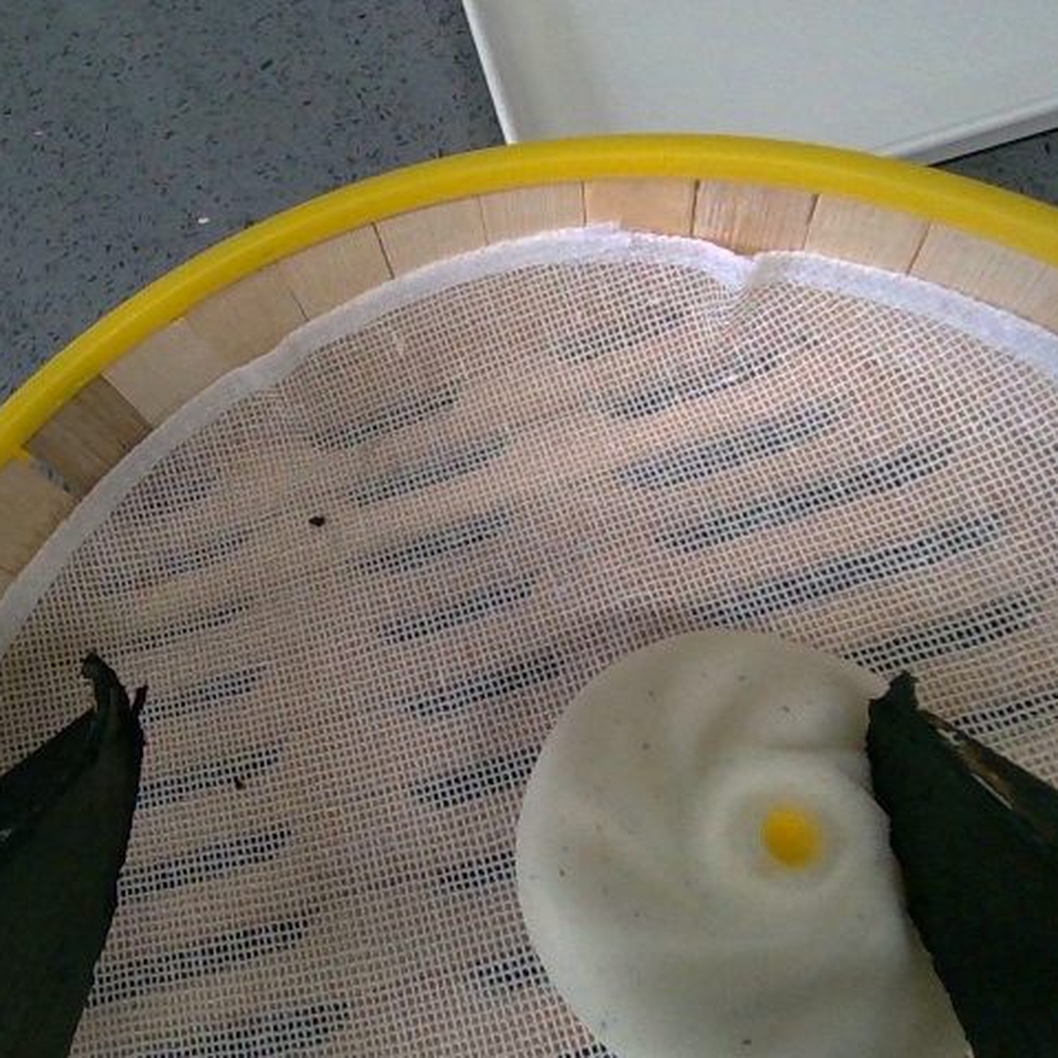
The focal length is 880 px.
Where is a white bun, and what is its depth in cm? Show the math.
Position in the image: (715, 884)
Edges: (522, 917), (887, 830)
Span in the image = √((887 − 522)² + (917 − 830)²) = 375 px
True span ≈ 4.1 cm
Distance = focal length × true span / span in the image = 880 × 4.1 / 375 = 9.6 cm
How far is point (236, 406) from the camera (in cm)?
16.1
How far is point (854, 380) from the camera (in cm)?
14.1
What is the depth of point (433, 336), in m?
0.160
